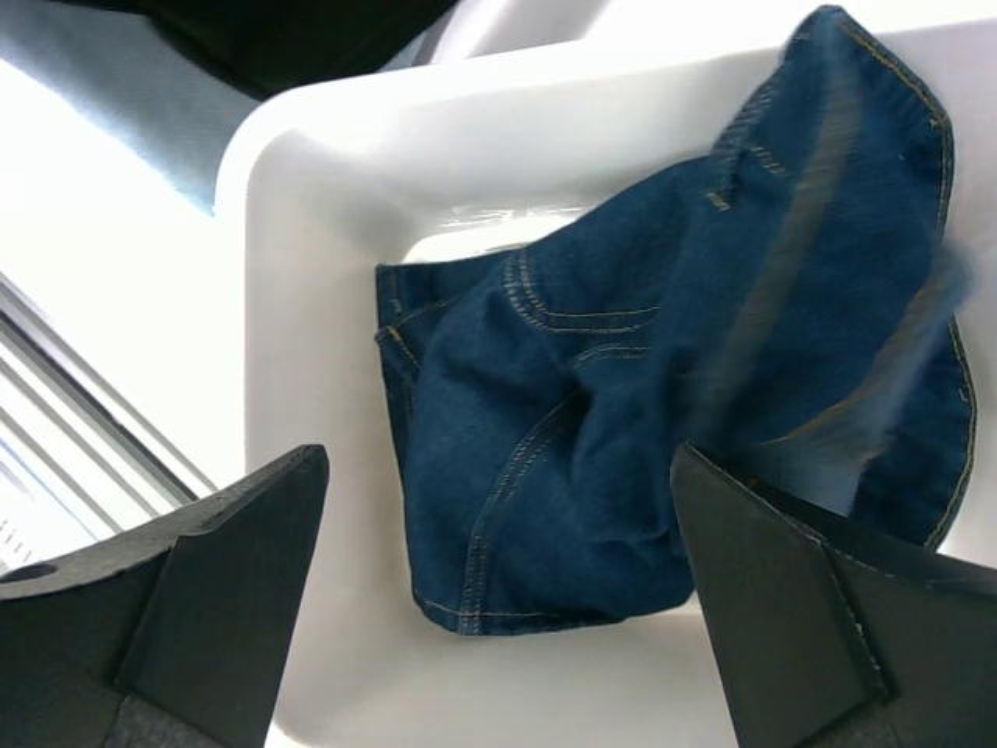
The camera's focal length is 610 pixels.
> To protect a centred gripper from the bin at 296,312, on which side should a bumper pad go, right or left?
left
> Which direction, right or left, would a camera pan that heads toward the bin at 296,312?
left
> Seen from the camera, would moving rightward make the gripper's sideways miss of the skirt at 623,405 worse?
no
